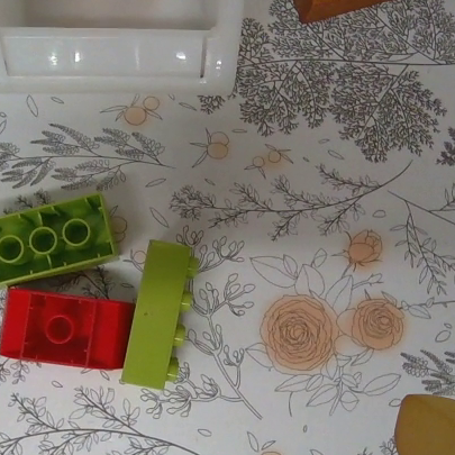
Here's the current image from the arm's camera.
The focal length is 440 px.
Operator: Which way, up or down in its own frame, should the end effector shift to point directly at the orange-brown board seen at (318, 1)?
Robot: Shift up.
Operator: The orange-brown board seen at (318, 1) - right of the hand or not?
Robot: Yes.
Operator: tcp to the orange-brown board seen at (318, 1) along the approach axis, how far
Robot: That'd be 0.191 m.
